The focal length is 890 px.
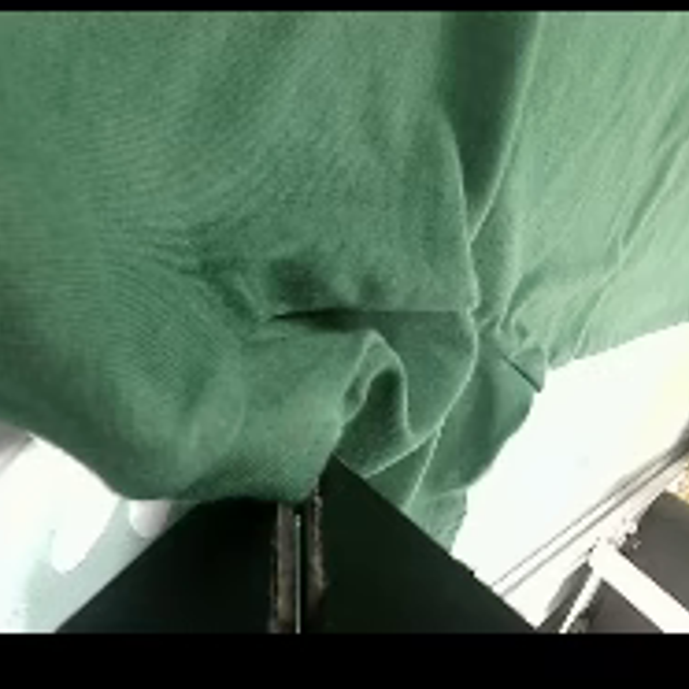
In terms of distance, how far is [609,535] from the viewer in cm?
57.3

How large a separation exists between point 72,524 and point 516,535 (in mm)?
319

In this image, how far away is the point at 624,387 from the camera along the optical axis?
467mm

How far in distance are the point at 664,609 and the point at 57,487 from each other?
483mm

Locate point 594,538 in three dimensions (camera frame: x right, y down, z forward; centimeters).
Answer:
(15.3, 12.0, 55.4)

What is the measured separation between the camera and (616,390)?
457mm

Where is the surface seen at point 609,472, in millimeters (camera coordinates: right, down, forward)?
(160, 77, 546)

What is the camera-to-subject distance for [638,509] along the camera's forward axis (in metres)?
0.610

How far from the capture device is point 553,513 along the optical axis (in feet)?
1.584

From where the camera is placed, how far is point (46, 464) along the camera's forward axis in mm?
146

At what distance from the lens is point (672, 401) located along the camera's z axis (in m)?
0.591

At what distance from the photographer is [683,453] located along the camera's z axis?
2.331 ft

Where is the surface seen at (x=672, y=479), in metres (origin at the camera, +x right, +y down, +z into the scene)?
(0.244, 0.101, 0.673)

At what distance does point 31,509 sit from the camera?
149mm

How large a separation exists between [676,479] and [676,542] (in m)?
0.084

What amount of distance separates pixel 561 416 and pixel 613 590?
10.72 inches

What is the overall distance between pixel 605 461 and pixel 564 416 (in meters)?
0.134
